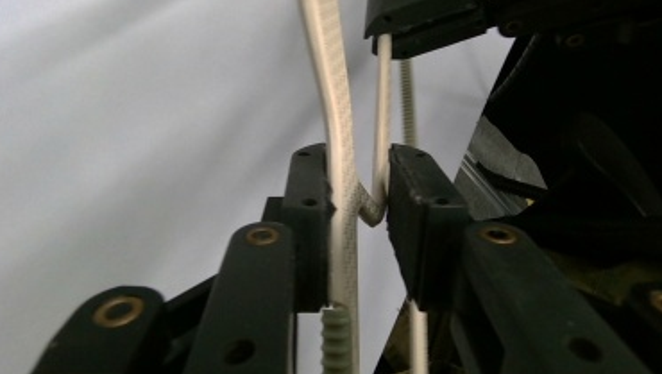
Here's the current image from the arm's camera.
How far apart, point to point, are point (x=492, y=11) and point (x=101, y=138) (inches)? Answer in JSON.
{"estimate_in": 6.8}
What's the difference between how far point (x=466, y=33) is and how far point (x=467, y=258) is from the camera (inches)? Answer in JSON.
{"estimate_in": 2.3}
How far is point (x=285, y=52) from where the picture was taken (inches)? Answer in JSON.
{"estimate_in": 10.1}
what's the real distance point (x=285, y=52) to point (x=466, y=33)
Give it in inches. Answer in JSON.
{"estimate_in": 5.9}
What's the camera depth reading for point (x=407, y=203) (inches)? Answer in JSON.
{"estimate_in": 3.6}
Of the two, point (x=120, y=163) and point (x=492, y=11), which is closest to the camera? Answer in JSON.
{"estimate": "point (x=492, y=11)"}
